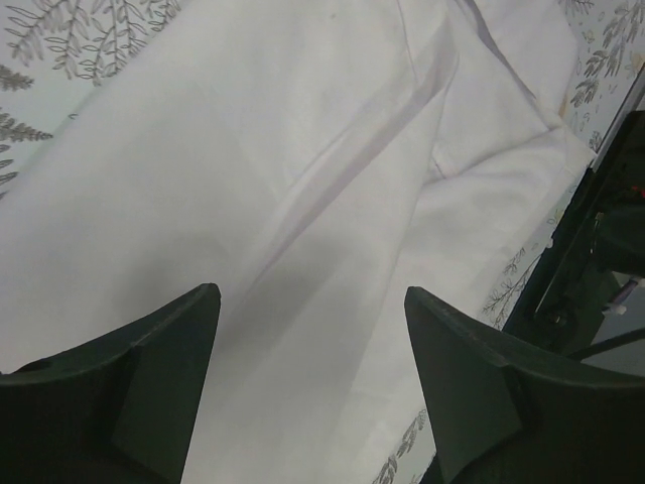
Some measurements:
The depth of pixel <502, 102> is 24 cm.
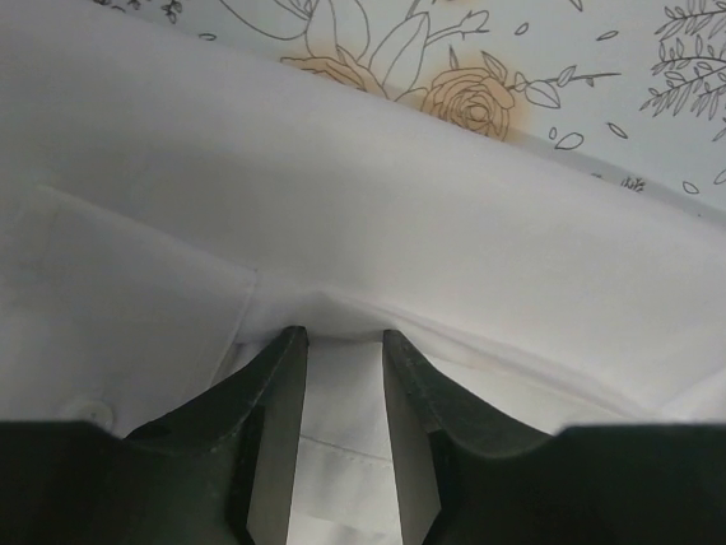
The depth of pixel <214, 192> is 12 cm.
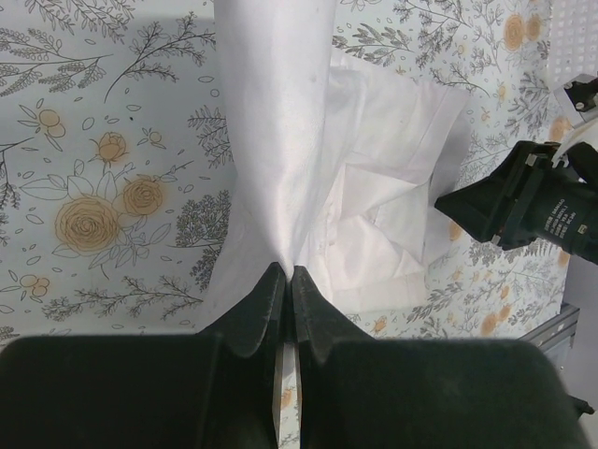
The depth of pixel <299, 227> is 15 cm.
